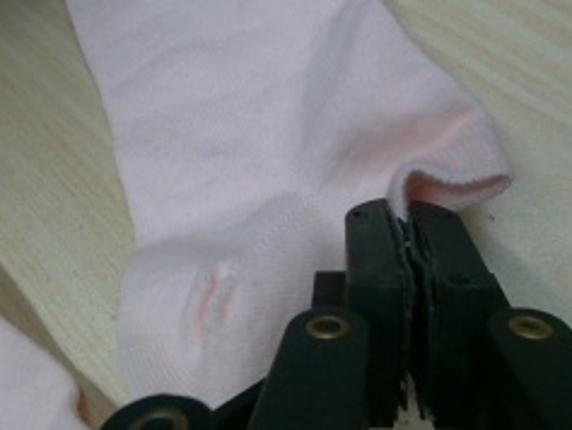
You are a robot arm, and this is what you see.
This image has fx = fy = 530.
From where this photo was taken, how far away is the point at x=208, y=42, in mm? I'd say 139 mm.
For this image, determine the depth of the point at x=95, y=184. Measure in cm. Roughly 14.1 cm.
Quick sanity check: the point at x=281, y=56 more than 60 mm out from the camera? Yes
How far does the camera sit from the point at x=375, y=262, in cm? I'd say 7.9 cm.
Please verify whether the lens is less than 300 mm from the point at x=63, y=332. Yes
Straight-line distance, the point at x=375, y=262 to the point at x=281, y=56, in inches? Close to 2.8 in.
